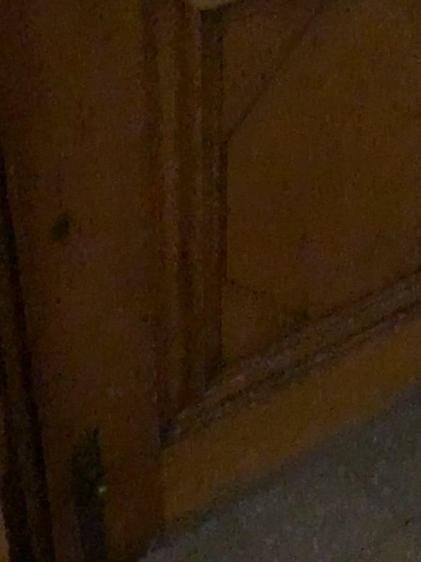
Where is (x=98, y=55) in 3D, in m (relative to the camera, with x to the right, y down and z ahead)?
(-0.11, -0.22, 1.07)

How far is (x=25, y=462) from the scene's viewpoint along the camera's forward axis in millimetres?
1410

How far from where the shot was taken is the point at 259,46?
3.96 ft

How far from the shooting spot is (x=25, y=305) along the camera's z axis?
1.23m

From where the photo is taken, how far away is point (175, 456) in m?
1.55

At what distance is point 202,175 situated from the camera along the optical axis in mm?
1270

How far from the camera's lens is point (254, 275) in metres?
1.43

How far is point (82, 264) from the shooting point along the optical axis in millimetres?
1223

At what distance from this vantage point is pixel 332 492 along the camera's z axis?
1.70m

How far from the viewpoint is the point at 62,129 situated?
109 cm
